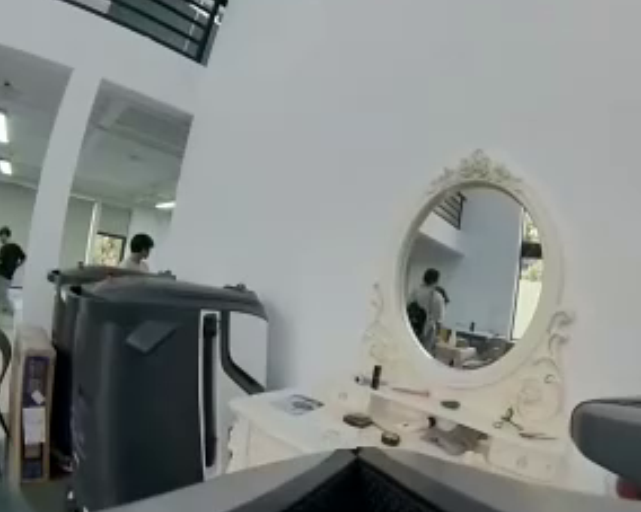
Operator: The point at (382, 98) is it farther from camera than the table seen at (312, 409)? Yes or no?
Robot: yes
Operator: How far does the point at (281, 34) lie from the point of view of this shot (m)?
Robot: around 1.966 m
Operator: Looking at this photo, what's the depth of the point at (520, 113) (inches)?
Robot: around 35.0 in
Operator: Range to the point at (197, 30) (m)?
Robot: around 2.812 m
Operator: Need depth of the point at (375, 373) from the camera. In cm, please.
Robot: around 95.2 cm
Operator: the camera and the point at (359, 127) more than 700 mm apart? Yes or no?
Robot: yes
